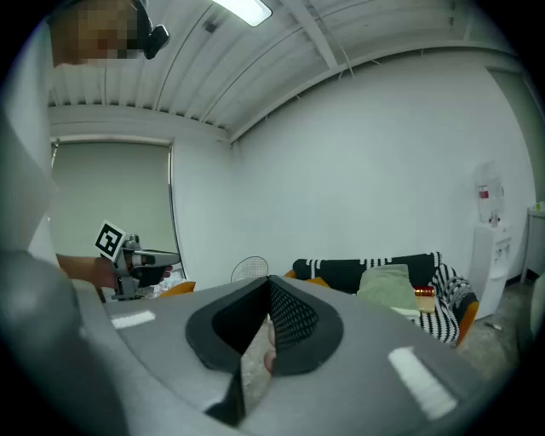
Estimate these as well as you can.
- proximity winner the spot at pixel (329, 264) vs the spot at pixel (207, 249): the spot at pixel (329, 264)
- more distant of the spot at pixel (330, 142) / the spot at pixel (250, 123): the spot at pixel (250, 123)
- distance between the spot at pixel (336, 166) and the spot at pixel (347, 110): 0.74 meters
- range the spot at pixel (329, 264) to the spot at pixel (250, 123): 2.41 meters
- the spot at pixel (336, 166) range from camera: 1.35 meters
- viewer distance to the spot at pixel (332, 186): 1.40 meters
